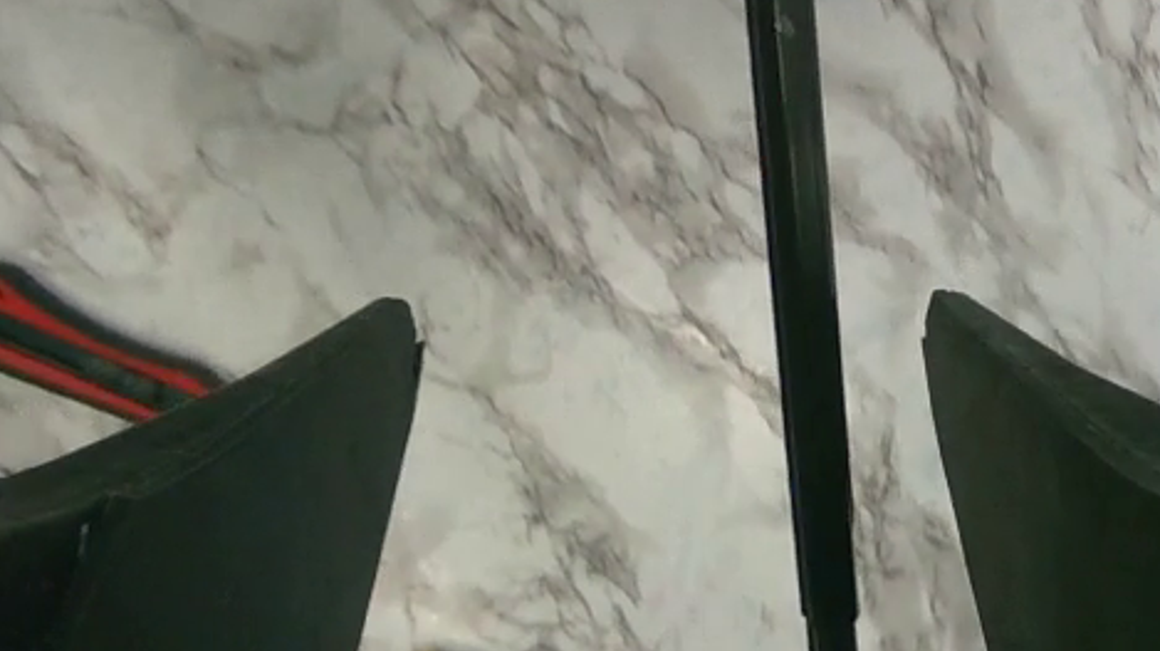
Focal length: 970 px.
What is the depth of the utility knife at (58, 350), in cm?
40.3
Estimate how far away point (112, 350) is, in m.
0.43
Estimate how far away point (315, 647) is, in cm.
11.0
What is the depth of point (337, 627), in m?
0.12
